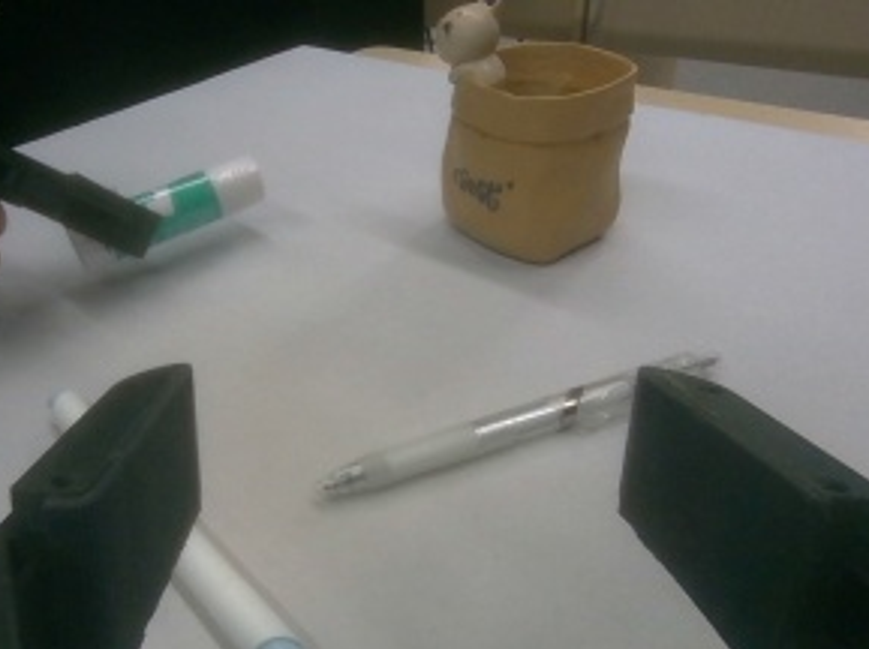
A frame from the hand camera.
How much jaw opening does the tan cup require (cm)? 7.4
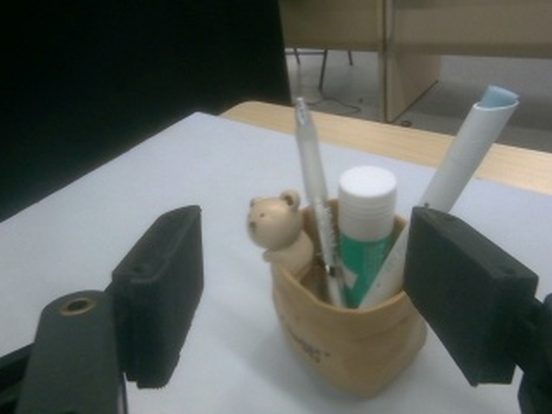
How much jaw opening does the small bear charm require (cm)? 2.3
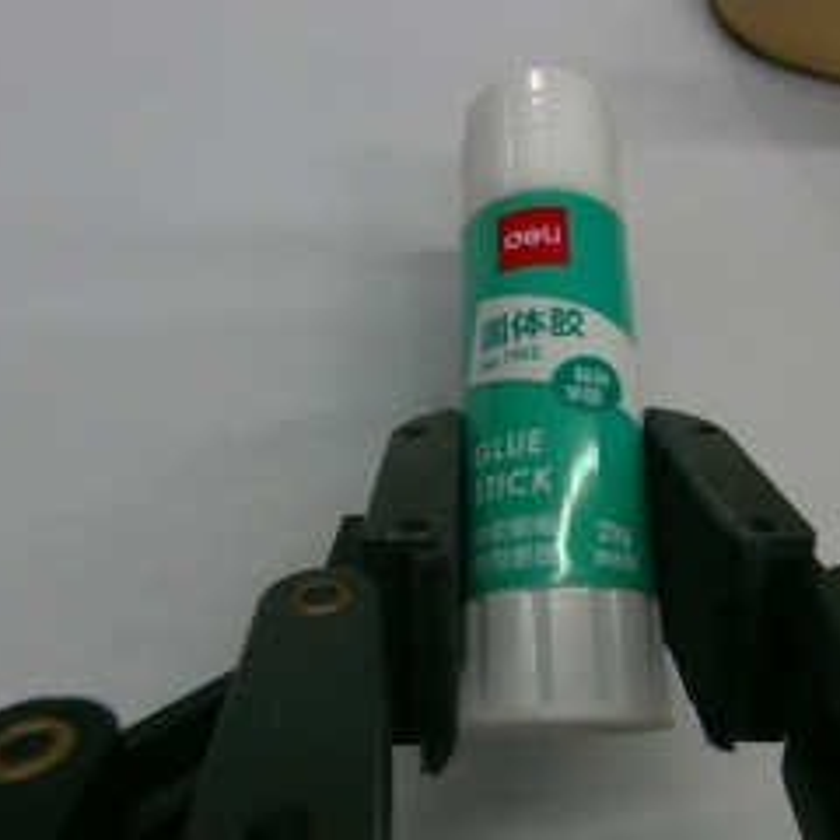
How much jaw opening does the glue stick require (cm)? 2.0
